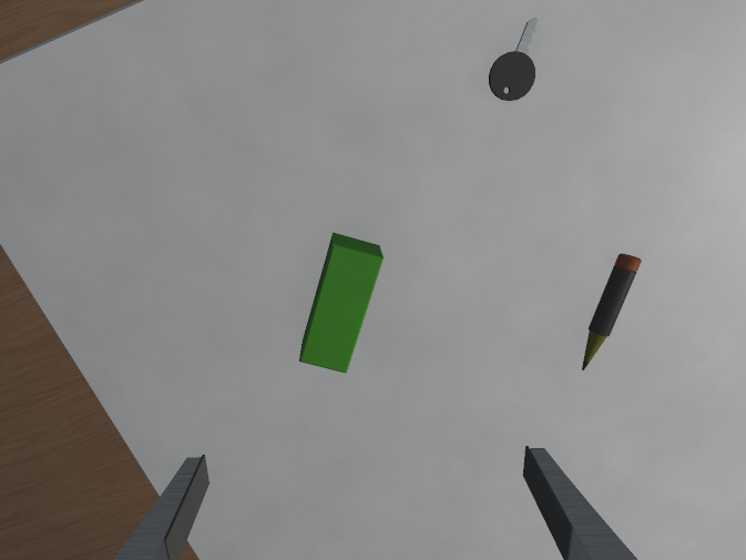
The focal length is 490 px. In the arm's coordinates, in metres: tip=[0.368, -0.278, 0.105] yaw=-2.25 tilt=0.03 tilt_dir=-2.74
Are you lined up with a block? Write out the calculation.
Block: pixel (340, 302)
Where the gripper would land: (352, 304)
Error right in the picture: about -0.008 m
Error up in the picture: about 0.002 m
Picture right, in the arm's axes = (cos(yaw), sin(yaw)) = (cos(-2.25), sin(-2.25)) = (-0.628, -0.778)
Picture up, in the arm's axes = (-sin(yaw), cos(yaw)) = (0.778, -0.628)
Move = error right * picture right + error up * picture up = -0.008 * (-0.628, -0.778) + 0.002 * (0.778, -0.628) = (0.007, 0.005) m
Target = tip + move = (0.368, -0.278) + (0.007, 0.005) = (0.375, -0.273) m
Distance to move = sqrt(0.007^2 + 0.005^2) = 0.009 m
Lined up (within 0.02 m)? 0.009 < 0.02, so yes
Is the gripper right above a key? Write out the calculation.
Key: pixel (514, 69)
Where the gripper would land: (352, 304)
Error right in the picture: about 0.101 m
Error up in the picture: about 0.131 m
Picture right, in the arm's axes = (cos(yaw), sin(yaw)) = (cos(-2.25), sin(-2.25)) = (-0.628, -0.778)
Picture up, in the arm's axes = (-sin(yaw), cos(yaw)) = (0.778, -0.628)
Move = error right * picture right + error up * picture up = 0.101 * (-0.628, -0.778) + 0.131 * (0.778, -0.628) = (0.038, -0.161) m
Target = tip + move = (0.368, -0.278) + (0.038, -0.161) = (0.406, -0.439) m
Distance to move = sqrt(0.038^2 + (-0.161)^2) = 0.165 m
Lined up (within 0.02 m)? 0.165 >= 0.02, so no
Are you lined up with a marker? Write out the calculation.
Marker: pixel (611, 303)
Where the gripper would land: (352, 304)
Error right in the picture: about 0.174 m
Error up in the picture: about -0.015 m
Picture right, in the arm's axes = (cos(yaw), sin(yaw)) = (cos(-2.25), sin(-2.25)) = (-0.628, -0.778)
Picture up, in the arm's axes = (-sin(yaw), cos(yaw)) = (0.778, -0.628)
Move = error right * picture right + error up * picture up = 0.174 * (-0.628, -0.778) + (-0.015) * (0.778, -0.628) = (-0.121, -0.126) m
Target = tip + move = (0.368, -0.278) + (-0.121, -0.126) = (0.247, -0.404) m
Distance to move = sqrt((-0.121)^2 + (-0.126)^2) = 0.175 m
Lined up (within 0.02 m)? 0.175 >= 0.02, so no
